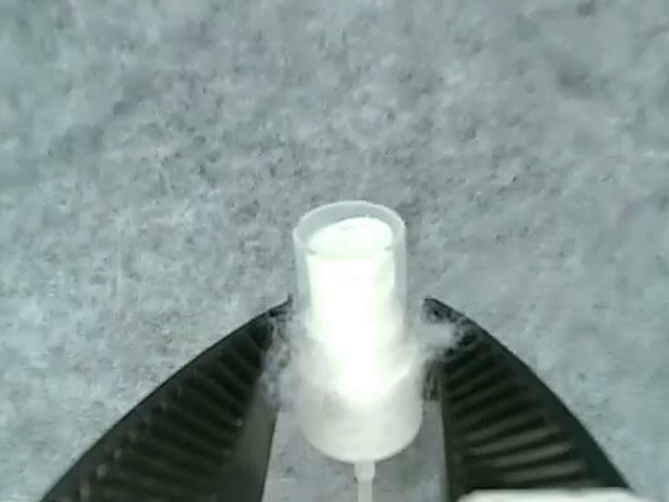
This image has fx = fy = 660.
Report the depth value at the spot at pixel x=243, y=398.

11 centimeters

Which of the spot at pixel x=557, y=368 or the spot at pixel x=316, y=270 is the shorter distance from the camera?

The spot at pixel x=316, y=270

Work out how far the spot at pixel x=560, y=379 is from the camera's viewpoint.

17 centimeters

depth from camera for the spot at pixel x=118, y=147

14 centimeters

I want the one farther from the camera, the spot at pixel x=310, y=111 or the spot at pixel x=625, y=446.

The spot at pixel x=625, y=446

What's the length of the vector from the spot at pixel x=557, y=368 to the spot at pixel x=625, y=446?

3 centimeters

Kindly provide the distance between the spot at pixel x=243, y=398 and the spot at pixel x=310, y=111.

6 centimeters

